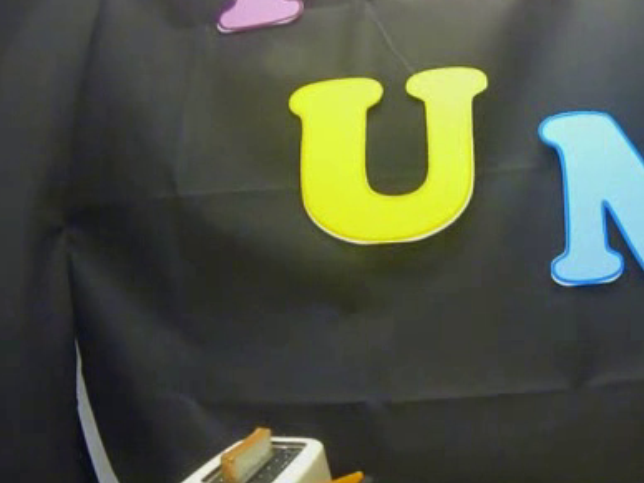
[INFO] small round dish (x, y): Not found
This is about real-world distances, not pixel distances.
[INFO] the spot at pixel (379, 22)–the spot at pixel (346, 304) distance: 52.8 cm
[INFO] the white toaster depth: 49.6 cm
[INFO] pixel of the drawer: No drawer visible
